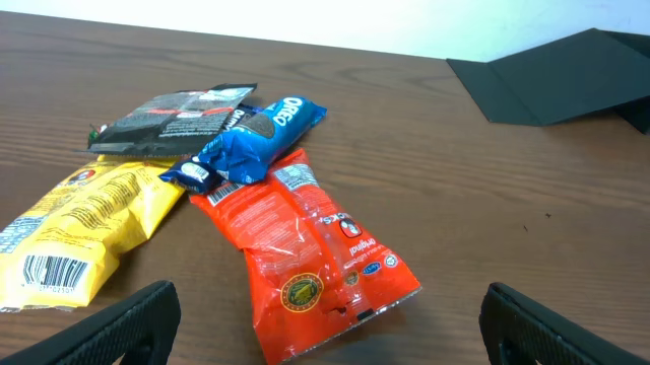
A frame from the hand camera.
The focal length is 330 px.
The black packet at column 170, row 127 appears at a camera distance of 11.5 inches.
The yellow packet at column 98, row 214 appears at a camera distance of 8.6 inches.
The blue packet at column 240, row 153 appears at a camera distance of 9.9 inches.
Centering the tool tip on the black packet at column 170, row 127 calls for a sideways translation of 5.5 inches to the left.
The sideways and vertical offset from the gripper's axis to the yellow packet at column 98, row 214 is 6.0 inches to the left and 1.7 inches down.
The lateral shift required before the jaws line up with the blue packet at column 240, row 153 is 2.6 inches to the left.
